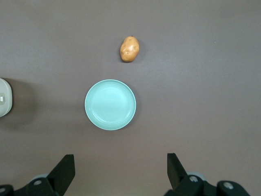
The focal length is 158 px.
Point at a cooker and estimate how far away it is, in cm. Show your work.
Location: (4, 103)
Edge pixels: (6, 81), (6, 114)
Size in pixels = 114 - 81 = 33 px
True size ≈ 12.5 cm
Depth = focal length * true size / size in pixels = 158 * 12.5 / 33 = 59.8 cm
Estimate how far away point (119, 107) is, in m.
0.624
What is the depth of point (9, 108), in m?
0.600
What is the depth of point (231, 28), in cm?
60.5
